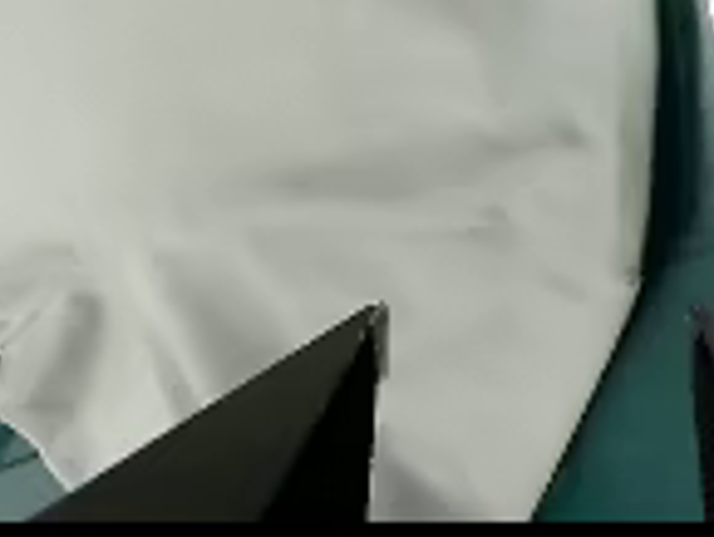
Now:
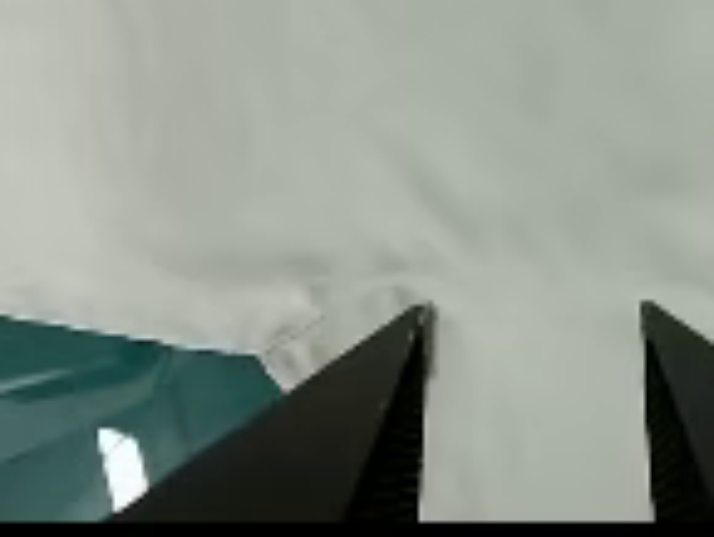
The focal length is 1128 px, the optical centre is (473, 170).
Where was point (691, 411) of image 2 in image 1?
on the gripper
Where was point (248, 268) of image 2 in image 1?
out of view
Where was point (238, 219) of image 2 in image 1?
out of view
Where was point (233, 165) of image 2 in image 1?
out of view
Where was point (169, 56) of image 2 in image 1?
out of view
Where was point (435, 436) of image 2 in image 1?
[185, 321]
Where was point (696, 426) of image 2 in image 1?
on the gripper
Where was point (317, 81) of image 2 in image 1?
out of view
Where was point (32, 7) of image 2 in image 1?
out of view
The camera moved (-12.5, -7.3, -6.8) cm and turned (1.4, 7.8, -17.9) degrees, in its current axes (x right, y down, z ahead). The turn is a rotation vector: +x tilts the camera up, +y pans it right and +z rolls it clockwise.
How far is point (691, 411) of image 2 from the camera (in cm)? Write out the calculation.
In image 1: it moves with the camera, so can't triangulate
Depth ≈ 13.9 cm
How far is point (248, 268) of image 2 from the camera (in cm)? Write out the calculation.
In image 1: out of view, so can't triangulate
Depth ≈ 39.4 cm
